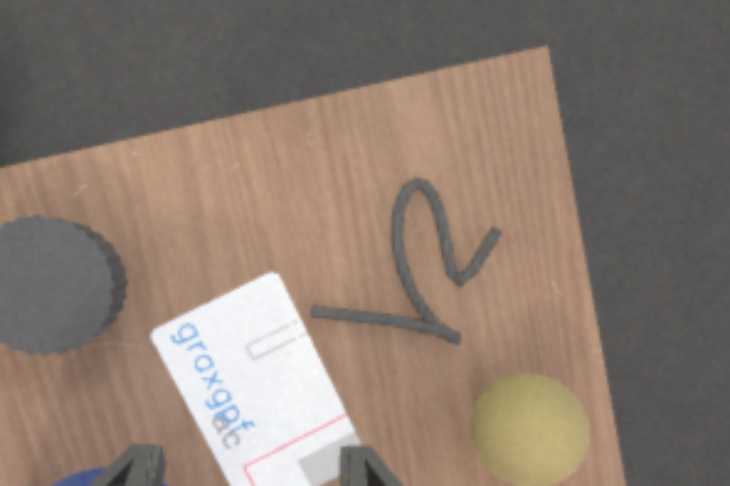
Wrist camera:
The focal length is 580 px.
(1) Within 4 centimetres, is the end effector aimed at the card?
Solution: no
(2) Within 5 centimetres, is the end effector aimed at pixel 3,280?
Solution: no
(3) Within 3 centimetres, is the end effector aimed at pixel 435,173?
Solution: no
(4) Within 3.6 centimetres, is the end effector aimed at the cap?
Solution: no
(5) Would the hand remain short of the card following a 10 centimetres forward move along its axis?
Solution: no
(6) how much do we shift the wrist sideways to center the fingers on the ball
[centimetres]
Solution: right 8.8 centimetres
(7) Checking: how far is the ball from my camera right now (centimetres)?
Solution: 20.1 centimetres
